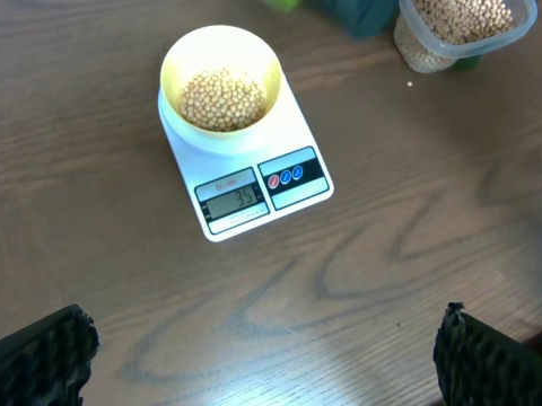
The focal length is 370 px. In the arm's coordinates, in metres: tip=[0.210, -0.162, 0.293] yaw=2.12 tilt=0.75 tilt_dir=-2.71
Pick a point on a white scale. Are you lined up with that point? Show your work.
White scale: at (255, 184)
Spot straight below the gripper: (236, 317)
Offset right in the image ≈ 0.016 m
Offset up in the image ≈ 0.139 m
Image right, in the arm's axes = (cos(yaw), sin(yaw)) = (cos(2.12), sin(2.12)) = (-0.522, 0.853)
Image up, in the arm's axes = (-sin(yaw), cos(yaw)) = (-0.853, -0.522)
Move = offset right × image right + offset up × image up = 0.016 × (-0.522, 0.853) + 0.139 × (-0.853, -0.522) = (-0.127, -0.059) m
Goal = tip + move = (0.210, -0.162) + (-0.127, -0.059) = (0.083, -0.221) m
Length of the move = √((-0.127)² + (-0.059)²) = 0.140 m
Lined up (within 0.02 m)? 0.140 ≥ 0.02, so no
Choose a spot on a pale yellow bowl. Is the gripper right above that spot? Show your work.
Pale yellow bowl: at (217, 46)
Spot straight below the gripper: (236, 317)
Offset right in the image ≈ -0.030 m
Offset up in the image ≈ 0.271 m
Image right, in the arm's axes = (cos(yaw), sin(yaw)) = (cos(2.12), sin(2.12)) = (-0.522, 0.853)
Image up, in the arm's axes = (-sin(yaw), cos(yaw)) = (-0.853, -0.522)
Move = offset right × image right + offset up × image up = -0.030 × (-0.522, 0.853) + 0.271 × (-0.853, -0.522) = (-0.216, -0.167) m
Goal = tip + move = (0.210, -0.162) + (-0.216, -0.167) = (-0.006, -0.329) m
Length of the move = √((-0.216)² + (-0.167)²) = 0.273 m
Lined up (within 0.02 m)? 0.273 ≥ 0.02, so no
